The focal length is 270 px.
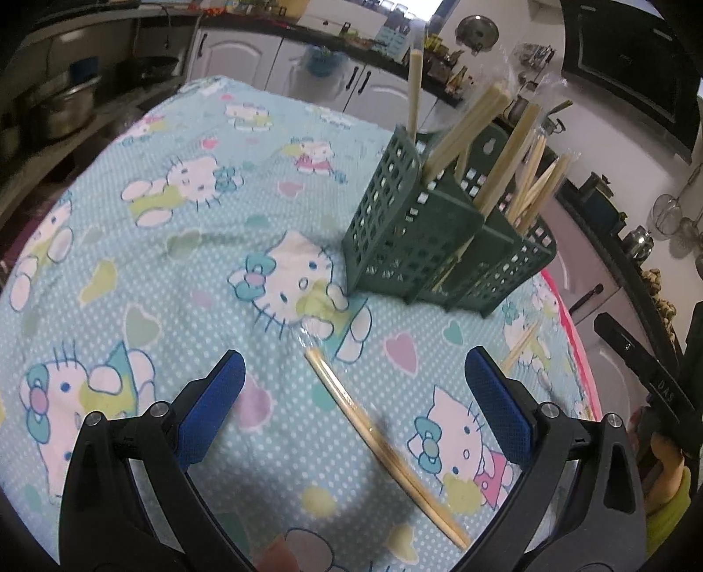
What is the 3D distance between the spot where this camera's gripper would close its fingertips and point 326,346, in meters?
0.05

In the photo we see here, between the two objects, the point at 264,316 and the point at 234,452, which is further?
the point at 264,316

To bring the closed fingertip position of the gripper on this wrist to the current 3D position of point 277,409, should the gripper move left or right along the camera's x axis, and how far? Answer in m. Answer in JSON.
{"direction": "left", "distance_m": 0.042}

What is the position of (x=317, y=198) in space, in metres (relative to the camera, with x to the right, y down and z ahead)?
(-0.036, -0.089, 0.286)

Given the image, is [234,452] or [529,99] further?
[529,99]

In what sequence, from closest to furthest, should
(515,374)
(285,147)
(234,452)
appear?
(234,452) < (515,374) < (285,147)

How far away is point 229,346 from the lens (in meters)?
0.15

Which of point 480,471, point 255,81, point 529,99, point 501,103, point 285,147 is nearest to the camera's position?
point 501,103

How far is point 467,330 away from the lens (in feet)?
0.83

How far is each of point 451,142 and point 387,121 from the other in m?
1.33

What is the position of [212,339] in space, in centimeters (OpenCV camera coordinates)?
(-8.5, 3.6, 14.8)

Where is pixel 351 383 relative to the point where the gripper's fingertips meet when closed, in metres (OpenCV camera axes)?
(0.000, 0.033, 0.040)

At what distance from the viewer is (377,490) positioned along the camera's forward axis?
128 mm

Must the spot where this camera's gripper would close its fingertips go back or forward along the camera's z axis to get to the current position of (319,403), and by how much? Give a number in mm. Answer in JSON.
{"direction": "forward", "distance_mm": 22}

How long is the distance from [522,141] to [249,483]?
0.26 m

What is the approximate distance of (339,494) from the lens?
120 mm

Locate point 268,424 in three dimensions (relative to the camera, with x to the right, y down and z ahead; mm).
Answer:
(-47, 81, 132)

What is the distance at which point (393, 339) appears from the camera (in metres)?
0.21

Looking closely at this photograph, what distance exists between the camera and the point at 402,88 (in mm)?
1076

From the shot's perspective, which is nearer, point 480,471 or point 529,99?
point 480,471

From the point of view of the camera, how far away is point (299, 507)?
10.6 centimetres

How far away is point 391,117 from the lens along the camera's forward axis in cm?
119.9

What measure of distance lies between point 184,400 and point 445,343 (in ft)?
0.69

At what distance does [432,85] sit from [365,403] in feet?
4.88

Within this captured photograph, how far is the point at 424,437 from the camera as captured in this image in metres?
0.16

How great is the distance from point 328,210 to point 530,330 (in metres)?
0.30

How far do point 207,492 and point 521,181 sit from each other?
1.172 ft
